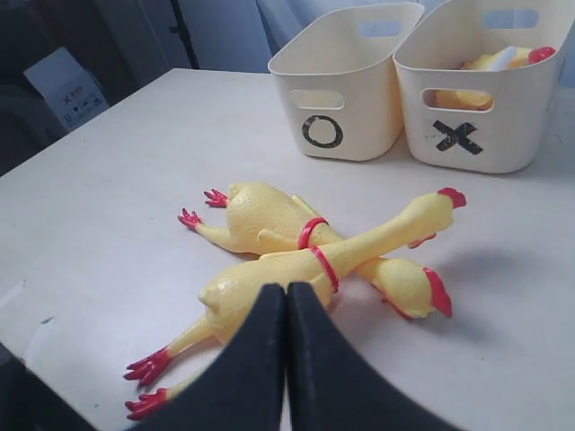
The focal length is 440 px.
(1) Distance from the point at column 348, row 40 to the box at column 67, row 85, in centimeters?
Solution: around 128.1 cm
(2) Let me know the depth of the point at column 314, row 184. Report lengths in centimeters.
Solution: around 62.4 cm
(3) How much further away from here is the point at column 348, row 40 than the point at column 328, row 154, in centimeters?
Solution: around 11.6 cm
(4) Distance between the point at column 79, row 148 and the point at column 101, row 56 please
Report lengths in centimeters.
Solution: around 109.9 cm
